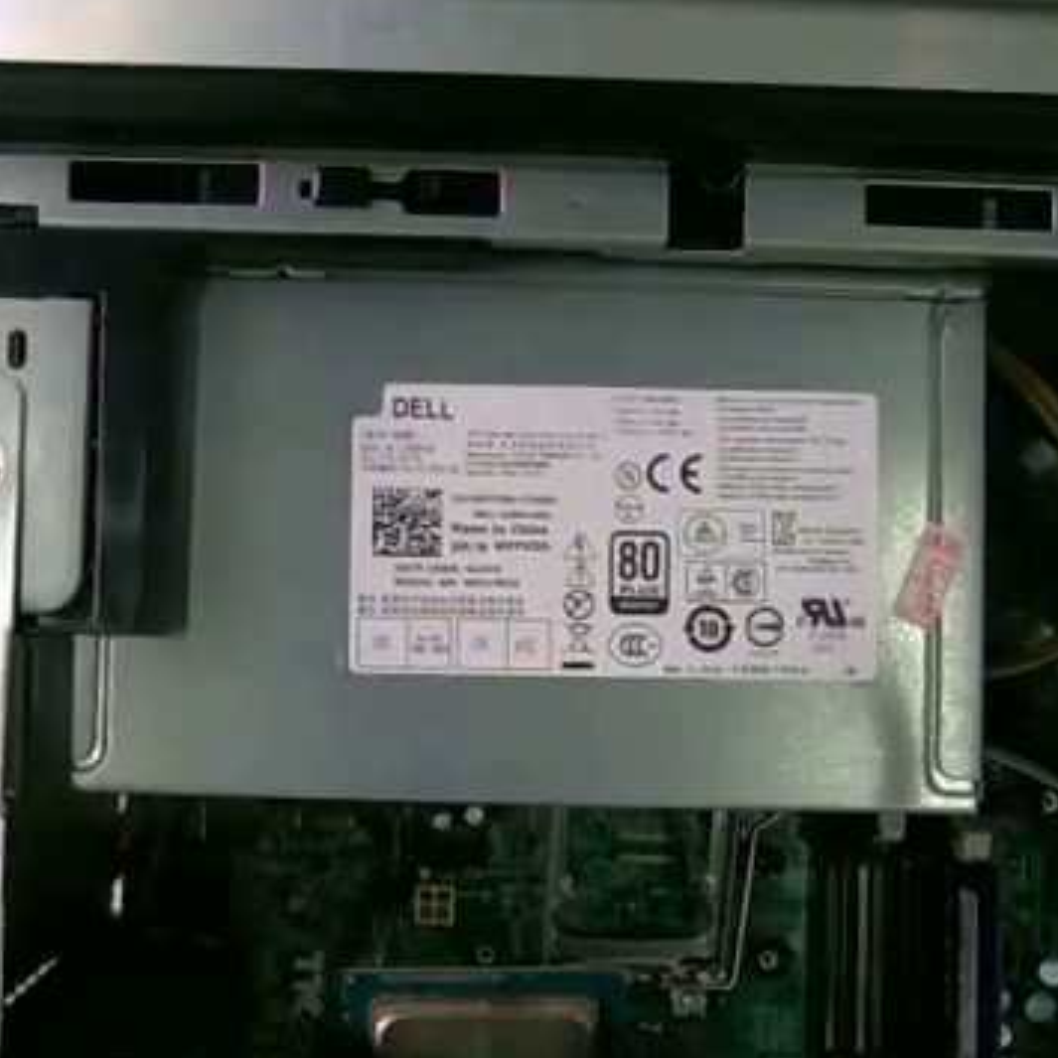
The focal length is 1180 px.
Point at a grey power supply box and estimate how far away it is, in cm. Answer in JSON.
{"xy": [555, 531], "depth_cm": 17.3}
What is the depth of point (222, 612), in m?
0.17
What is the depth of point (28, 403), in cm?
16.1
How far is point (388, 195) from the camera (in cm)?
16.5
